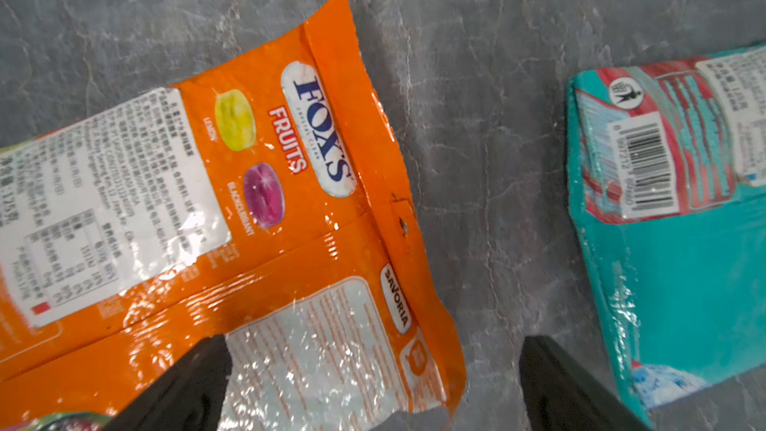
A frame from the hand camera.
Relative to the gripper, how far over to the left or right is the orange candy bag at pixel (214, 209)?
A) right by 2 inches
B) left by 2 inches
Answer: B
To have my jaws aim straight at the orange candy bag at pixel (214, 209), which way in my camera view: up or down?
A) up
B) down
Answer: A
